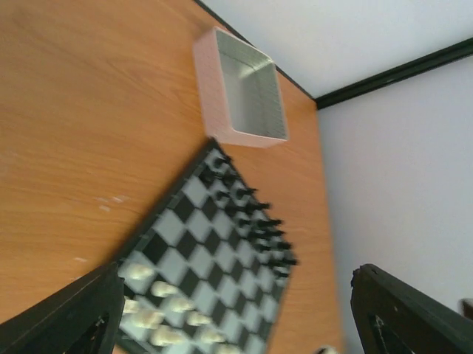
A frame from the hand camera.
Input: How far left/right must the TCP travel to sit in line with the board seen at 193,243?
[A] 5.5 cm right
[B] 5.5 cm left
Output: [B] 5.5 cm left
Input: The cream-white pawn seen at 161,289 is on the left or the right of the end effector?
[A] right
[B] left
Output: [B] left
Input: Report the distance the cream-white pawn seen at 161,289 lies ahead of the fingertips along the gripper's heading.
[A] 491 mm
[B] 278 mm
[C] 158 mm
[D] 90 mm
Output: [C] 158 mm
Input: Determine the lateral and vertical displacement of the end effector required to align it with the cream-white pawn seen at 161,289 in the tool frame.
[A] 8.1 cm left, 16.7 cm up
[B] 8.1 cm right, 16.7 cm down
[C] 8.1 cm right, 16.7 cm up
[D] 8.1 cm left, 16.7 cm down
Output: [D] 8.1 cm left, 16.7 cm down
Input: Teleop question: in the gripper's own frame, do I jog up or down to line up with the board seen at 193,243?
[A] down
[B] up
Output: [A] down
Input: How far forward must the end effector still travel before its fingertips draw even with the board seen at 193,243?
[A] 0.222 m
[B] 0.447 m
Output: [A] 0.222 m
